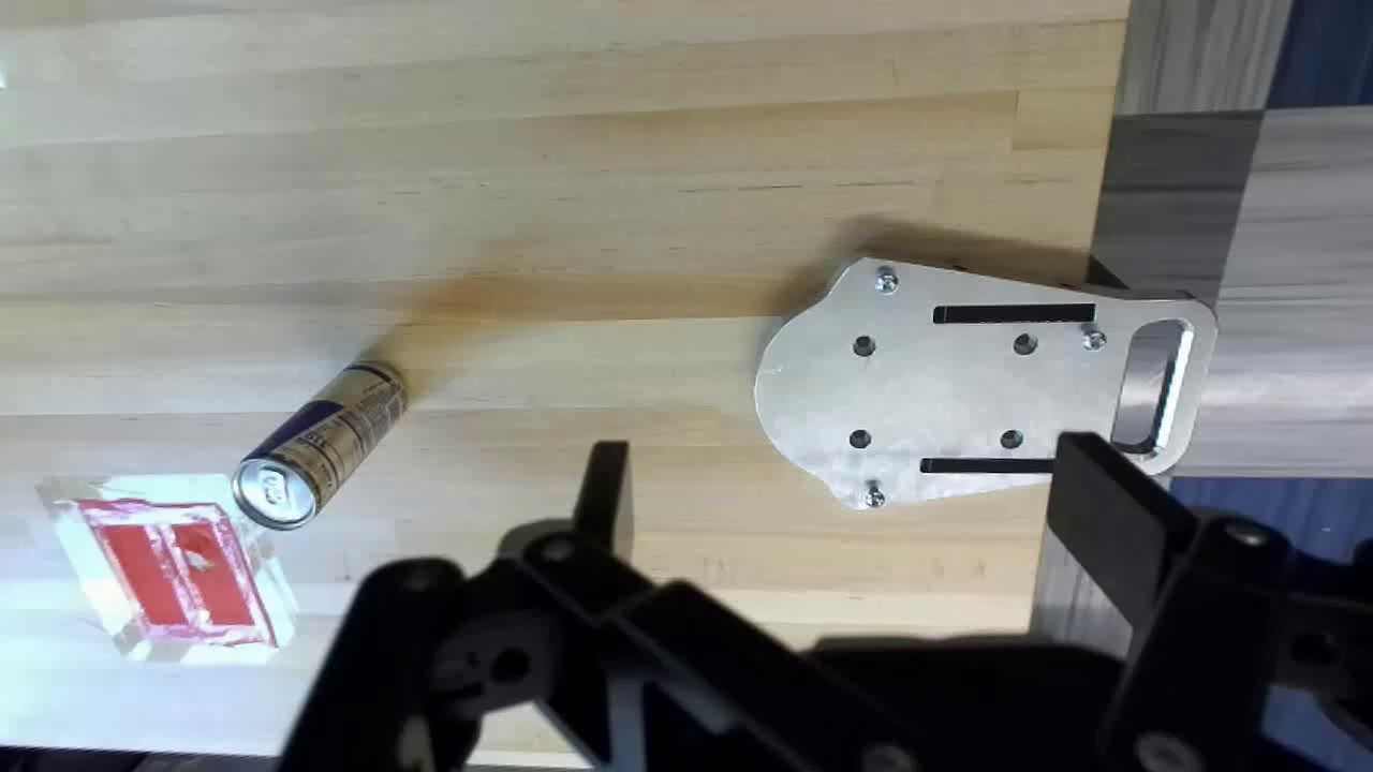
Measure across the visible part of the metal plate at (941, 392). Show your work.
Physical size ~ 30.4 cm
Edges: (759, 370), (1192, 423)
Size in pixels = sqrt((1192 - 759)**2 + (423 - 370)**2) = 436 px
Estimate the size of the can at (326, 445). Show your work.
Physical size ~ 13.8 cm
Edges: (247, 515), (402, 379)
Size in pixels = sqrt((402 - 247)**2 + (515 - 379)**2) = 206 px
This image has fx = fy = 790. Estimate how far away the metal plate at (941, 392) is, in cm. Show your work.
Depth = focal length * physical size / size in pixels = 790 * 30.4 / 436 = 55.1 cm
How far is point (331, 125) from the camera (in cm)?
49.2
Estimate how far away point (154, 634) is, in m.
0.721
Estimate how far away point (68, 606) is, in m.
0.715
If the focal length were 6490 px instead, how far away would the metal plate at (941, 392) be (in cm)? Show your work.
Depth = focal length * physical size / size in pixels = 6490 * 30.4 / 436 = 452.5 cm
